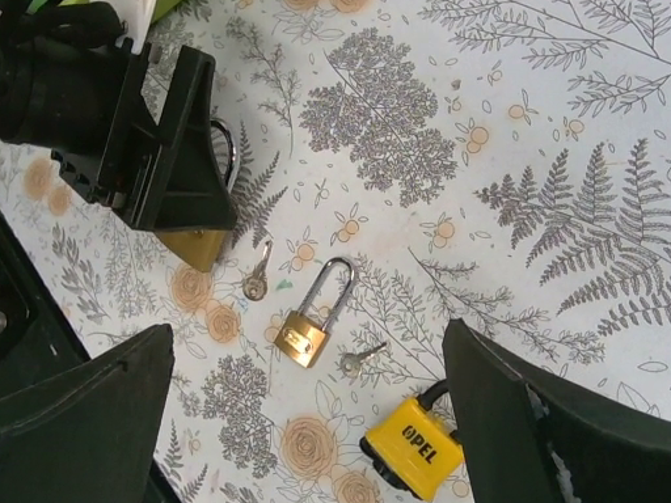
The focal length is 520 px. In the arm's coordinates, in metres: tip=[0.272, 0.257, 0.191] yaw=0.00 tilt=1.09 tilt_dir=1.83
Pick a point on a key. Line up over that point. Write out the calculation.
Key: pixel (353, 360)
Spot straight below the gripper: (440, 342)
Gap right in the picture ≈ -0.055 m
Gap up in the picture ≈ -0.011 m
Picture right, in the arm's axes = (cos(yaw), sin(yaw)) = (cos(0.00), sin(0.00)) = (1.000, 0.000)
Picture up, in the arm's axes = (-sin(yaw), cos(yaw)) = (0.000, 1.000)
Move = gap right · picture right + gap up · picture up = -0.055 · (1.000, 0.000) + (-0.011) · (0.000, 1.000) = (-0.055, -0.011) m
Target = tip + move = (0.272, 0.257) + (-0.055, -0.011) = (0.217, 0.246) m
Distance to move = √((-0.055)² + (-0.011)²) = 0.056 m
Lined up to begin with (within 0.02 m)? 0.056 ≥ 0.02, so no
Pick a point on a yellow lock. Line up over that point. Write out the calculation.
Yellow lock: pixel (413, 452)
Spot straight below the gripper: (440, 342)
Gap right in the picture ≈ -0.011 m
Gap up in the picture ≈ -0.059 m
Picture right, in the arm's axes = (cos(yaw), sin(yaw)) = (cos(0.00), sin(0.00)) = (1.000, 0.000)
Picture up, in the arm's axes = (-sin(yaw), cos(yaw)) = (0.000, 1.000)
Move = gap right · picture right + gap up · picture up = -0.011 · (1.000, 0.000) + (-0.059) · (0.000, 1.000) = (-0.011, -0.059) m
Target = tip + move = (0.272, 0.257) + (-0.011, -0.059) = (0.261, 0.198) m
Distance to move = √((-0.011)² + (-0.059)²) = 0.060 m
Lined up to begin with (within 0.02 m)? 0.060 ≥ 0.02, so no
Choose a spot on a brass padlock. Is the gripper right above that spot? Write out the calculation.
Brass padlock: pixel (303, 338)
Spot straight below the gripper: (440, 342)
Gap right in the picture ≈ -0.084 m
Gap up in the picture ≈ 0.003 m
Picture right, in the arm's axes = (cos(yaw), sin(yaw)) = (cos(0.00), sin(0.00)) = (1.000, 0.000)
Picture up, in the arm's axes = (-sin(yaw), cos(yaw)) = (0.000, 1.000)
Move = gap right · picture right + gap up · picture up = -0.084 · (1.000, 0.000) + 0.003 · (0.000, 1.000) = (-0.084, 0.003) m
Target = tip + move = (0.272, 0.257) + (-0.084, 0.003) = (0.188, 0.260) m
Distance to move = √((-0.084)² + 0.003²) = 0.084 m
Lined up (within 0.02 m)? 0.084 ≥ 0.02, so no
